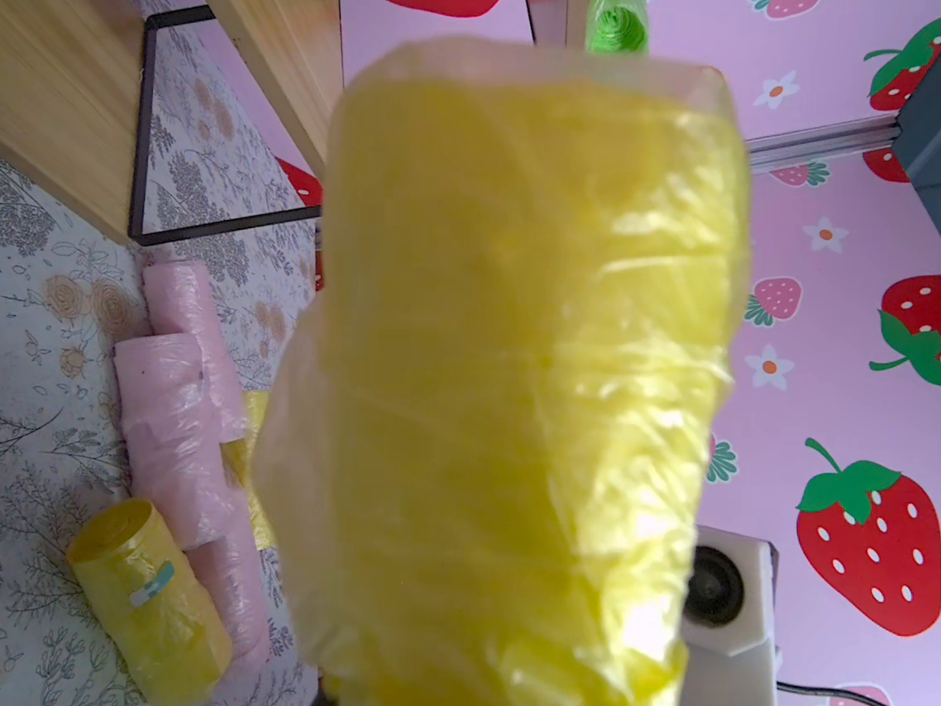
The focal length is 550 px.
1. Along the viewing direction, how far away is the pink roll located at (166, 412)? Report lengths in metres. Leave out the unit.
0.371
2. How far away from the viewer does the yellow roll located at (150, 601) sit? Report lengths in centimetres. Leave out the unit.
32.9
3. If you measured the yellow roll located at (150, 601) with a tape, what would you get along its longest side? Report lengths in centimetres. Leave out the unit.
13.0
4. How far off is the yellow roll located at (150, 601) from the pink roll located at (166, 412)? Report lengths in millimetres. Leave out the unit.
110
